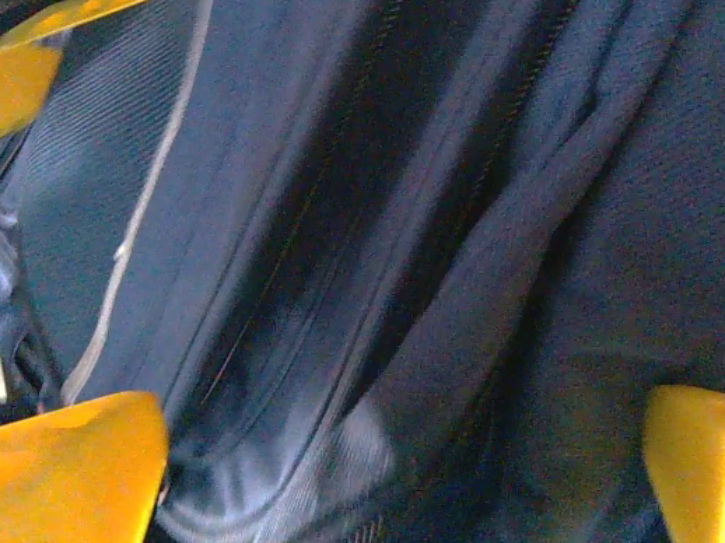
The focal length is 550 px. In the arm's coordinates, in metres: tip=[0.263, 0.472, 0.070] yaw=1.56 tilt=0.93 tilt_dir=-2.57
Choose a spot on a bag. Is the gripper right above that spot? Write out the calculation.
Bag: pixel (455, 168)
Where the gripper would land: (400, 417)
Gap right in the image ≈ 0.015 m
Gap up in the image ≈ 0.040 m
Image right, in the arm's axes = (cos(yaw), sin(yaw)) = (cos(1.56), sin(1.56)) = (0.011, 1.000)
Image up, in the arm's axes = (-sin(yaw), cos(yaw)) = (-1.000, 0.011)
Move = gap right · image right + gap up · image up = 0.015 · (0.011, 1.000) + 0.040 · (-1.000, 0.011) = (-0.040, 0.015) m
Target = tip + move = (0.263, 0.472) + (-0.040, 0.015) = (0.223, 0.487) m
Length of the move = √((-0.040)² + 0.015²) = 0.043 m
Lined up (within 0.02 m)? 0.043 ≥ 0.02, so no
